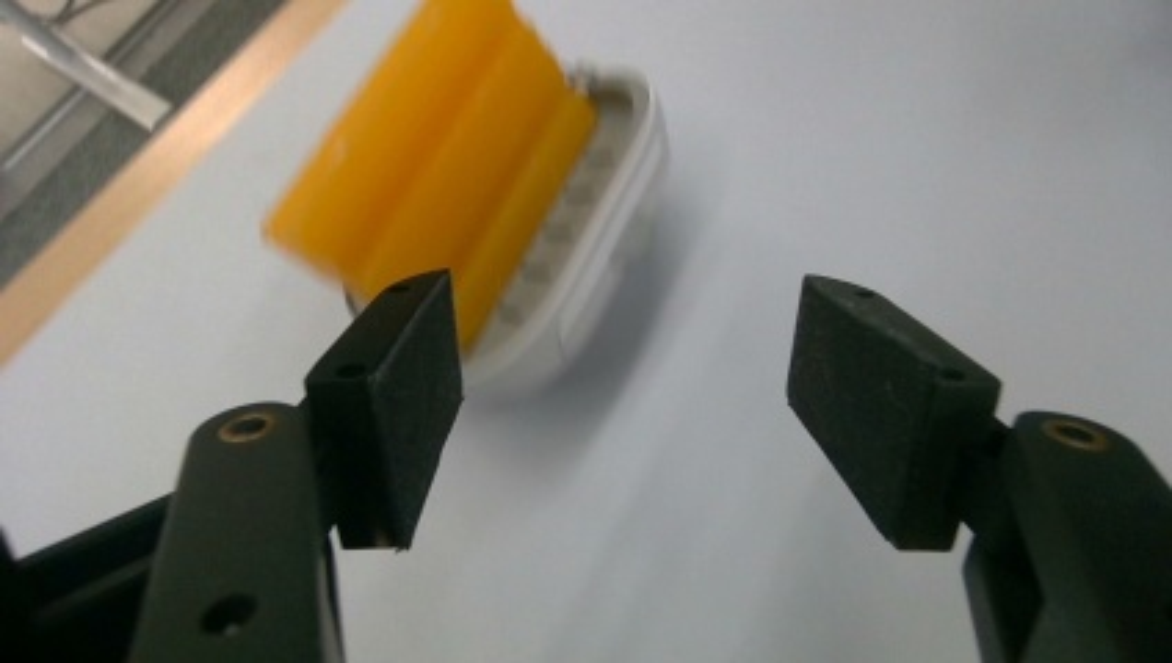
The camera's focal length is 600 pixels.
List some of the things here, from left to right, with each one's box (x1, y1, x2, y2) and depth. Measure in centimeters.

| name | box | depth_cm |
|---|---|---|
| metal bar | [0, 0, 171, 133] | 139.0 |
| white plastic dish | [462, 64, 669, 398] | 20.1 |

